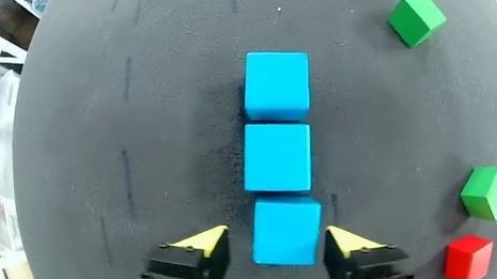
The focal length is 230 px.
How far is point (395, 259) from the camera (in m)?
0.07
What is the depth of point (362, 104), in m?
0.13
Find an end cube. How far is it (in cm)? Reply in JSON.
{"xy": [286, 230], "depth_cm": 9.5}
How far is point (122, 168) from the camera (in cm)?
12.6
